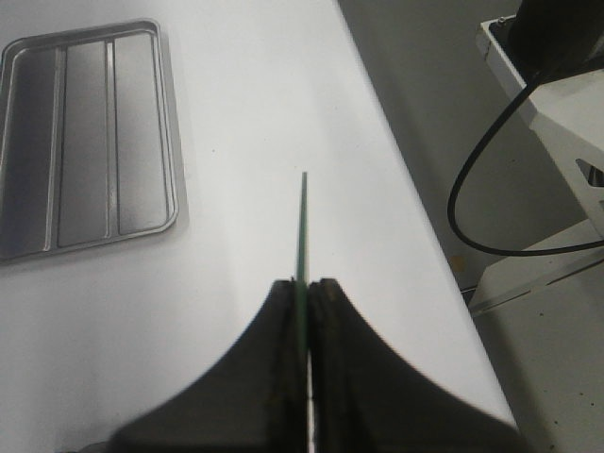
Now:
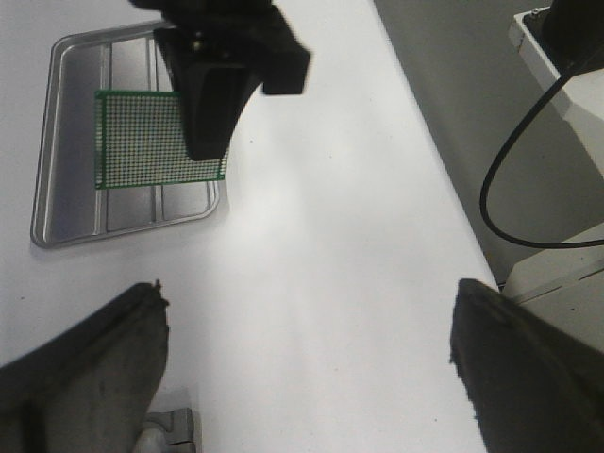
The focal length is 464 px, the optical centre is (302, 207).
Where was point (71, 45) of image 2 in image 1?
[23, 49]
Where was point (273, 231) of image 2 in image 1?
[235, 245]
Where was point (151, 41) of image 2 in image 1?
[109, 44]
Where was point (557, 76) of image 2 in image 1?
[523, 85]
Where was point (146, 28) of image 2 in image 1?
[105, 31]
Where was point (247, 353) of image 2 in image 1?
hidden
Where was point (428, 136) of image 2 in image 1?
[395, 145]
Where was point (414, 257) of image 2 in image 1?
[380, 270]
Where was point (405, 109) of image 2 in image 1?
[371, 117]
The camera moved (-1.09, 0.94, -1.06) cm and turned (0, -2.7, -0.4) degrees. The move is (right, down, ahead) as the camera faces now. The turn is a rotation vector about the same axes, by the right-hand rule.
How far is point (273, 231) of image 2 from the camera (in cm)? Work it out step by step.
Same point in image 1: (235, 245)
Lens distortion: small
With the camera's turn undone = (235, 245) rotated by (0, 2.7, 0.4) degrees = (257, 244)
Parallax in x = 257 - 273 = -16 px
Pixels from centre = 257 - 302 = -45 px
Depth = (focal length × move right - pixels from centre × move ahead) / parallax = (464 × (-1.09) - (-45) × (-1.06)) / (-16) = (-505.76 - 47.7) / (-16) = -553.46 / (-16) = 34.6 cm
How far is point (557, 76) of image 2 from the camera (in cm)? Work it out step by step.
Same point in image 1: (523, 85)
Lens distortion: small
With the camera's turn undone = (523, 85) rotated by (0, 2.7, 0.4) degrees = (551, 84)
Parallax in y = 84 - 76 = 8 px, too small to triangulate
Depth by eye ≈ 41.1 cm
